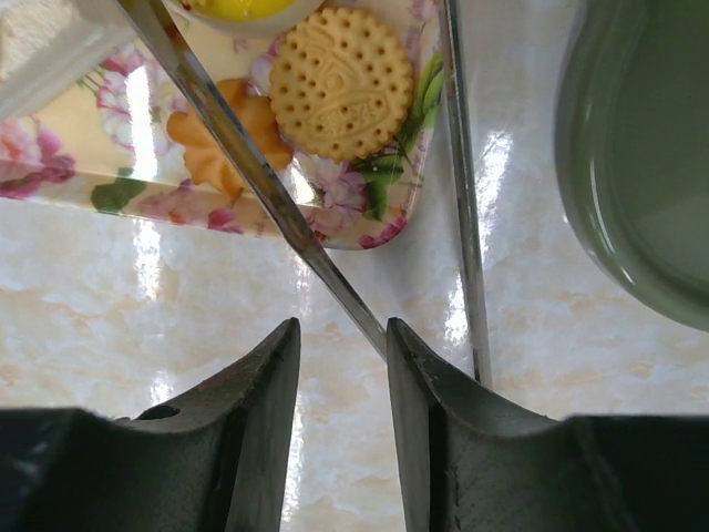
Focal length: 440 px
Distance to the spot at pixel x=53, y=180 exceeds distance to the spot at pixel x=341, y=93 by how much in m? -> The difference in camera distance, the spot at pixel x=53, y=180 minus the spot at pixel x=341, y=93, is 0.029 m.
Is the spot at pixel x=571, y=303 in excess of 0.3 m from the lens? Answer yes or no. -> no
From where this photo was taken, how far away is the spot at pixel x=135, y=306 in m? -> The spot at pixel x=135, y=306 appears at a camera distance of 0.202 m.
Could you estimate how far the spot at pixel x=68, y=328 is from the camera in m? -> The image puts the spot at pixel x=68, y=328 at a depth of 0.211 m.
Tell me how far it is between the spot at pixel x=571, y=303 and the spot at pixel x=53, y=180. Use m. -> The vector from the spot at pixel x=571, y=303 to the spot at pixel x=53, y=180 has a length of 0.217 m.
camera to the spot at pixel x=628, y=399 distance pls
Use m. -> In camera coordinates, the spot at pixel x=628, y=399 has a depth of 0.196 m.
